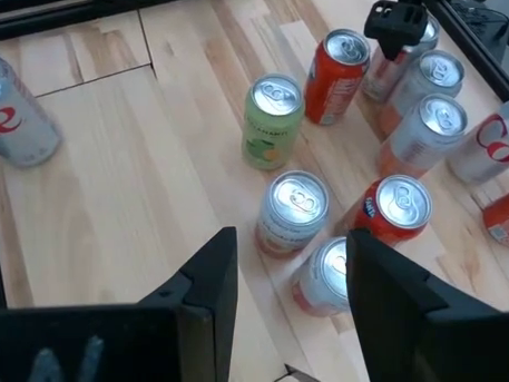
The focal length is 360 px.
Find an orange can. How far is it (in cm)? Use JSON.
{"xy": [340, 62], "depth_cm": 39.8}
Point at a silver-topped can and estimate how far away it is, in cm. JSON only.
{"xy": [320, 294], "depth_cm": 32.0}
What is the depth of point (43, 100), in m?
0.434
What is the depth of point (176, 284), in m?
0.066
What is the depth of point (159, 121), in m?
0.440
